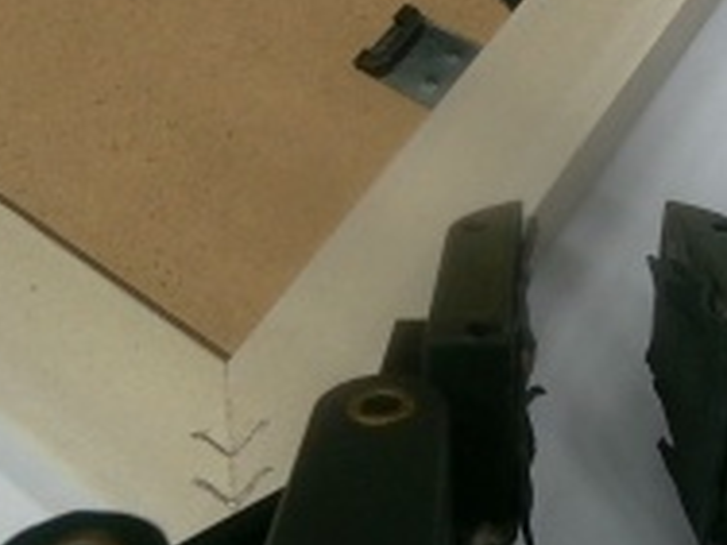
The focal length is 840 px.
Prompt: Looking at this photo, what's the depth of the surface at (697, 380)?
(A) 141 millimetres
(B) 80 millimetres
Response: B

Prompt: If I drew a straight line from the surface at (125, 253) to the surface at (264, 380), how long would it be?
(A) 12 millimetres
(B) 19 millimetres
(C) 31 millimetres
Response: C

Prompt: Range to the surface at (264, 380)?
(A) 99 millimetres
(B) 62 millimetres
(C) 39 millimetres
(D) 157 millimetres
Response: A

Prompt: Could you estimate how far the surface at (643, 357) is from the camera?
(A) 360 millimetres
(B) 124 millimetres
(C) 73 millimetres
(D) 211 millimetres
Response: B

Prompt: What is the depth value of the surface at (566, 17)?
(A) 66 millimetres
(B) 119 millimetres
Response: B

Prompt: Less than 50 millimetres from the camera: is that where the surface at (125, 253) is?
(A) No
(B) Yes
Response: A

